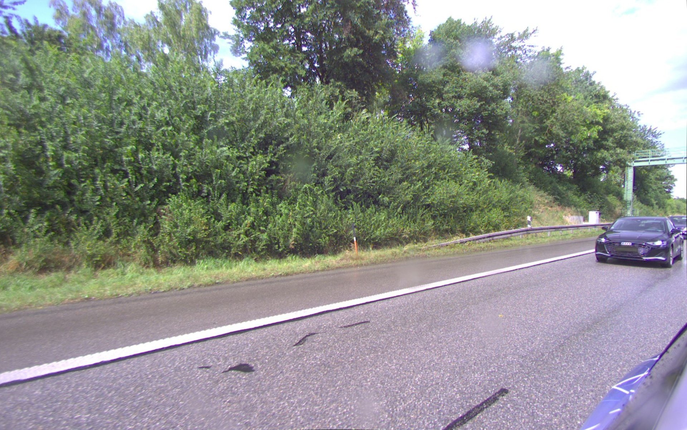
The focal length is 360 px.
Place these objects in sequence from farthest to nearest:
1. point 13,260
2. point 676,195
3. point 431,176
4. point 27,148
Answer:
point 676,195, point 431,176, point 27,148, point 13,260

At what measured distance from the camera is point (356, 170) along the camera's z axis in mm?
15366

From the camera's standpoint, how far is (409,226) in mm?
16133

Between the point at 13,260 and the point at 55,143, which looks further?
the point at 55,143

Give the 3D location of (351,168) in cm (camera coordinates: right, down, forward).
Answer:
(50, -162, 1428)

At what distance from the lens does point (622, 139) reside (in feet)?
121

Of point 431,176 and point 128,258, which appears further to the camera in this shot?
point 431,176

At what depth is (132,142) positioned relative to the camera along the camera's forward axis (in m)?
9.88

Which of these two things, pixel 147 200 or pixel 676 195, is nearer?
pixel 147 200

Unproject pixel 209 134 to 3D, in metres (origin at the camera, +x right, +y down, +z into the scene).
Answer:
(-4.46, -2.54, 12.23)

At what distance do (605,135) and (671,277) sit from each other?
39.2m

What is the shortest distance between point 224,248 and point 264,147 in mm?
4024

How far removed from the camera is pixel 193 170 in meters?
10.8

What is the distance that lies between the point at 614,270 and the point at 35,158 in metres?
15.0

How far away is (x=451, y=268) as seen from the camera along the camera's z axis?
930cm

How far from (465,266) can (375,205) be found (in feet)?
22.2

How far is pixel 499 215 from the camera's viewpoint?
71.0 ft

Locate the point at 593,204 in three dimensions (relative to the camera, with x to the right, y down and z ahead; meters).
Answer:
(27.79, -0.63, 38.77)

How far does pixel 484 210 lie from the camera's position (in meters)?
21.6

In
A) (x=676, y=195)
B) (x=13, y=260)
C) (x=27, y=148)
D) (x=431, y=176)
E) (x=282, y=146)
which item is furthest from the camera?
(x=676, y=195)

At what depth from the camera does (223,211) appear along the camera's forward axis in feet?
34.9

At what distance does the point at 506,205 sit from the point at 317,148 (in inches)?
579

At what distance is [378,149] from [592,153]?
31.0 metres
